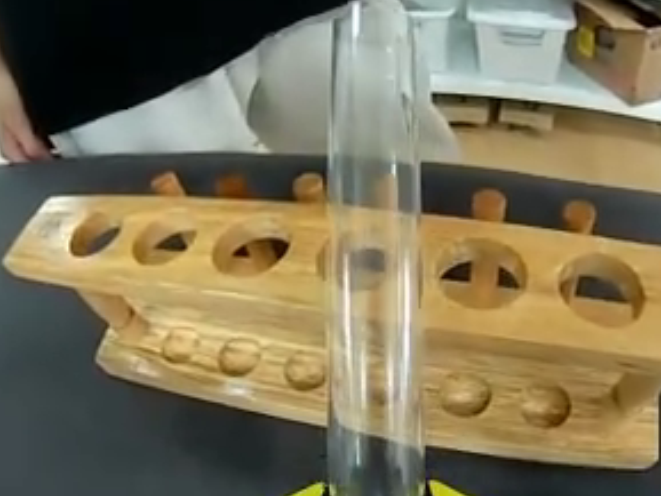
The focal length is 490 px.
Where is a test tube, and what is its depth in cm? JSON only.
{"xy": [371, 266], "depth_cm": 10.0}
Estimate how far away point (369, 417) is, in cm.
9.6
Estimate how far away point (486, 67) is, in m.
1.293
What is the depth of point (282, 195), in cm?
25.6
